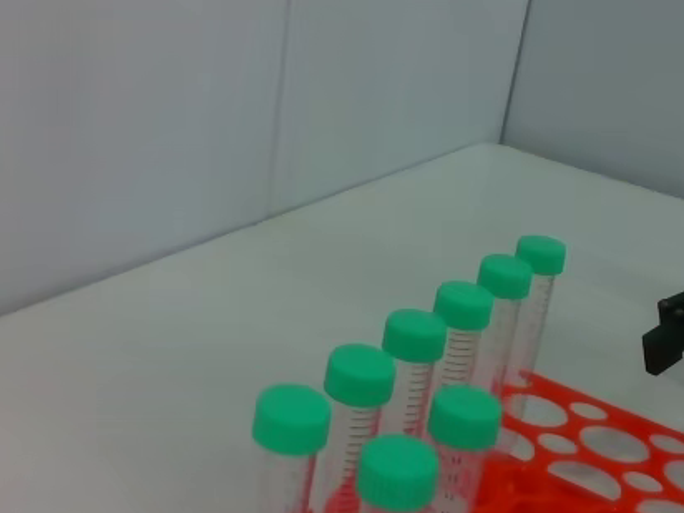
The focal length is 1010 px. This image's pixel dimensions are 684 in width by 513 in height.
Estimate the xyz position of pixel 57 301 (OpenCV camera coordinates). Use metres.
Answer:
(-0.154, 0.025, 0.563)

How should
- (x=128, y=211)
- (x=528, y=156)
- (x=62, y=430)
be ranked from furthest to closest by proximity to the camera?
(x=528, y=156)
(x=128, y=211)
(x=62, y=430)

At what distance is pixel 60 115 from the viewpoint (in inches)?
21.02

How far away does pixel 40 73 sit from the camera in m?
0.515

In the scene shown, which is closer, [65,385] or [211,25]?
[65,385]

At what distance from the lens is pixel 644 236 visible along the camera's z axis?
0.812 metres

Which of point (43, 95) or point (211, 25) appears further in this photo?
point (211, 25)

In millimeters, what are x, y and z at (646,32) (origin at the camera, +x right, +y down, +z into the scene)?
(273, -201, 911)

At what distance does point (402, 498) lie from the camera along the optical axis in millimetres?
250

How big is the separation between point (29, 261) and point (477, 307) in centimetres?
29.1

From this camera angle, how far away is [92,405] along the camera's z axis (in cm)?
47.4

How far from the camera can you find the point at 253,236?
68.9 centimetres

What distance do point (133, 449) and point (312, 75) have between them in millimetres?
344

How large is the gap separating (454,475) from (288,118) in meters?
0.449

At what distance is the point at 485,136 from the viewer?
0.982 metres

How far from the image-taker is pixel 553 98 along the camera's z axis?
3.188 ft

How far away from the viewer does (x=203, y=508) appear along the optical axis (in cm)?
41.4

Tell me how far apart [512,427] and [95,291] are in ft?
0.915

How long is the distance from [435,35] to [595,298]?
0.276 m

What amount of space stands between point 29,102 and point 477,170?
481 mm

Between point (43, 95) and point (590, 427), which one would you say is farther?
point (43, 95)

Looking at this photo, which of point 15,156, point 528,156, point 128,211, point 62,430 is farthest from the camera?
point 528,156

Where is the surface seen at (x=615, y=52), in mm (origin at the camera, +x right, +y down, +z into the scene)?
(250, -187, 931)
